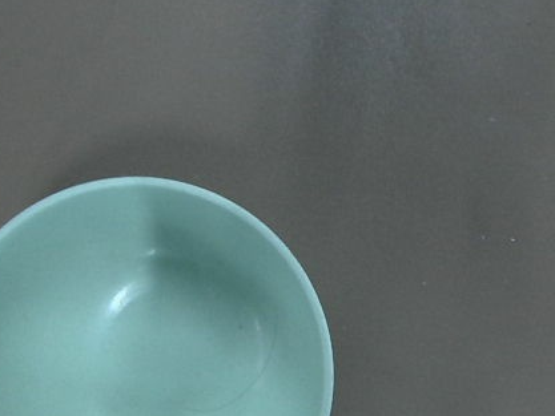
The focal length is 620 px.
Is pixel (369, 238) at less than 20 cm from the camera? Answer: no
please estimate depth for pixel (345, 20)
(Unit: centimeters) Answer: 27.3 cm
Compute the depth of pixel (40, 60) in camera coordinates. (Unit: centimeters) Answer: 27.7 cm
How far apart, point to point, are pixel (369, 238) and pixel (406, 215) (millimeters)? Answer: 19 mm
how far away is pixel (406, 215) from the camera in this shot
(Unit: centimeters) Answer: 26.3 cm
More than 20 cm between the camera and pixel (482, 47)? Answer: yes
